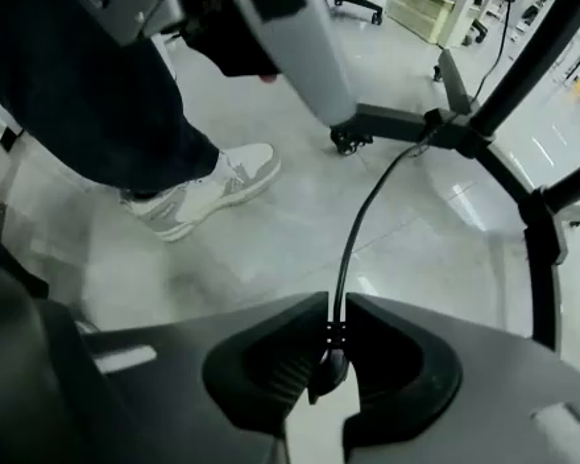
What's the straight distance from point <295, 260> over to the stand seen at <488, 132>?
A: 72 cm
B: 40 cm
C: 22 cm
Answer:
B: 40 cm
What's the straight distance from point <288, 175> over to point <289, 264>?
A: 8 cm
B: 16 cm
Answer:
B: 16 cm
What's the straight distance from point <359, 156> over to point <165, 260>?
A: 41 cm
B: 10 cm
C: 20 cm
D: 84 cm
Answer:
A: 41 cm
